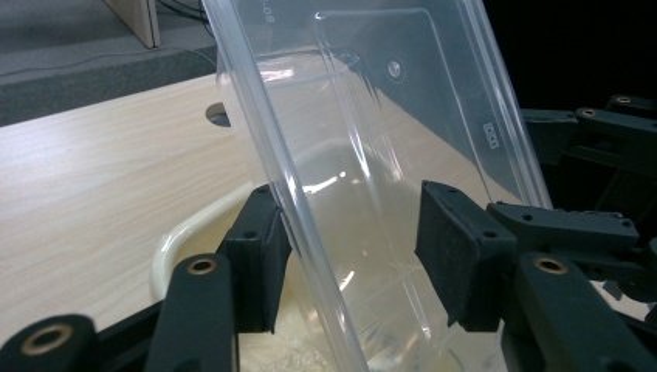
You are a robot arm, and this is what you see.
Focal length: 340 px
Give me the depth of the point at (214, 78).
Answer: Around 48.2 cm
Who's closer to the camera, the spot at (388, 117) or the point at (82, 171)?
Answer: The spot at (388, 117)
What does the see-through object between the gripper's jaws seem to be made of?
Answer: Clear plastic.
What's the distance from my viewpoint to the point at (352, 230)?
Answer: Around 18.1 cm
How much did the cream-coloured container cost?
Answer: Can't tell from the photo.
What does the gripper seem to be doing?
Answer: Holding a tilted container over another one.
